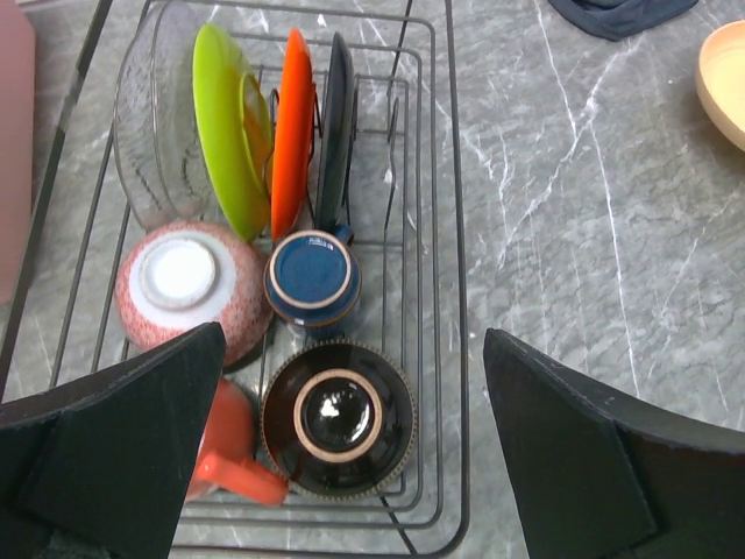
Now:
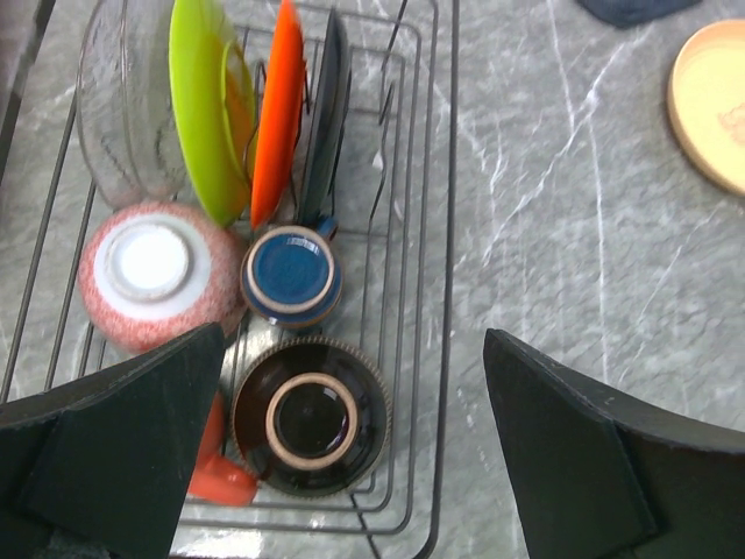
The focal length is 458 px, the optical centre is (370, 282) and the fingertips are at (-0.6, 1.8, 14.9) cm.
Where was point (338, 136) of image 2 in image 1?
[348, 148]
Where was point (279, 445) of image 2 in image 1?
[308, 440]
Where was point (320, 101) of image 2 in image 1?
[329, 115]
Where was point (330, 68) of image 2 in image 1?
[336, 86]
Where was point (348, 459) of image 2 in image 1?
[375, 453]
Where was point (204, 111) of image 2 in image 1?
[225, 131]
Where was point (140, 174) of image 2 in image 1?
[169, 192]
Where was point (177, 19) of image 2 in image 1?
[199, 50]
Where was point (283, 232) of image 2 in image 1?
[301, 235]
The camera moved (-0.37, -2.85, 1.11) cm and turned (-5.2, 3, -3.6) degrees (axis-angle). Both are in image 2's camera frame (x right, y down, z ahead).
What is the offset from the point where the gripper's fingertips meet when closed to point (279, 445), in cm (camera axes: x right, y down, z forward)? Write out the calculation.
Same point in image 1: (308, 440)
Lens distortion: small
Without the rotation = (308, 440) rotated by (5.2, -3, 3.6) degrees = (277, 391)
Parallax in y = 391 - 445 = -54 px
Pixels from centre = 391 - 282 = 109 px
Depth = (focal length * move down - pixels from centre * move ahead) / parallax = (458 * (-2.85) - 109 * 1.11) / (-54) = (-1305.3 - 120.99) / (-54) = -1426.29 / (-54) = 26.4 cm
Right of the camera = (x - centre x) * depth / focal length = (279 - 370) * 26.4 / 458 = -5.2 cm
Down from the camera = (y - centre y) * depth / focal length = (445 - 282) * 26.4 / 458 = 9.4 cm
Offset = (right, down, depth) - fingertips = (-5.2, 9.4, 26.4) - (-0.6, 1.8, 14.9) = (-4.6, 7.6, 11.5) cm
Between the fingers? no
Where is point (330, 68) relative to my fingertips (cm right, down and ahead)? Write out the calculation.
Same point in image 1: (336, 86)
Lens distortion: small
Without the rotation = (336, 86) rotated by (5.2, -3, 3.6) degrees = (324, 31)
Parallax in y = 31 - 68 = -37 px
Pixels from centre = 31 - 282 = -251 px
Depth = (focal length * move down - pixels from centre * move ahead) / parallax = (458 * (-2.85) - (-251) * 1.11) / (-37) = (-1305.3 - (-278.61)) / (-37) = -1026.69 / (-37) = 27.7 cm
Right of the camera = (x - centre x) * depth / focal length = (330 - 370) * 27.7 / 458 = -2.4 cm
Down from the camera = (y - centre y) * depth / focal length = (68 - 282) * 27.7 / 458 = -12.9 cm
Offset = (right, down, depth) - fingertips = (-2.4, -12.9, 27.7) - (-0.6, 1.8, 14.9) = (-1.8, -14.7, 12.8) cm
Between the fingers? no
